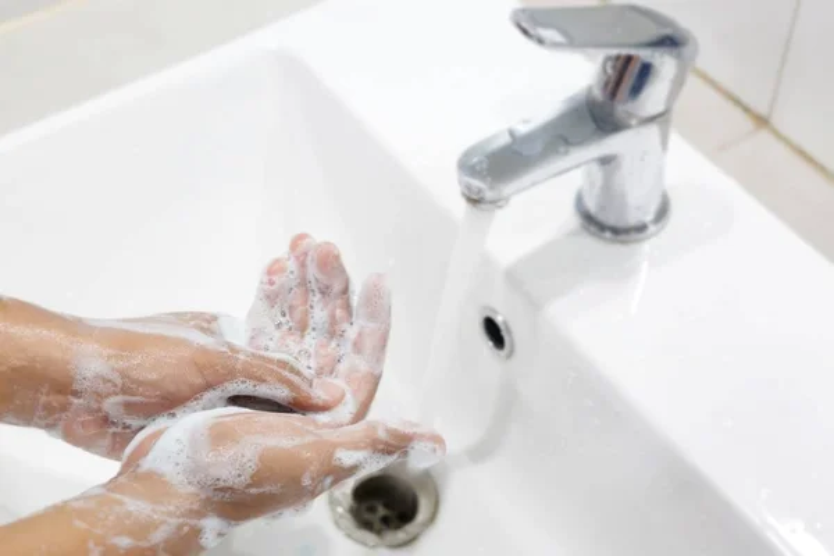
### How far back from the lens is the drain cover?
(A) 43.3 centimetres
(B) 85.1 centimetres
(B)

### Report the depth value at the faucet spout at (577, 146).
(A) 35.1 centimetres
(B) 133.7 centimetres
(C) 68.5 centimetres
(C)

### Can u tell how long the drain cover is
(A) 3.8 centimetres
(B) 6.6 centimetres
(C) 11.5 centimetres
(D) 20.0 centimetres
(B)

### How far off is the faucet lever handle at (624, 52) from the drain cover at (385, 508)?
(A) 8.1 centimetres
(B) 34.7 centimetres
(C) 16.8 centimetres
(B)

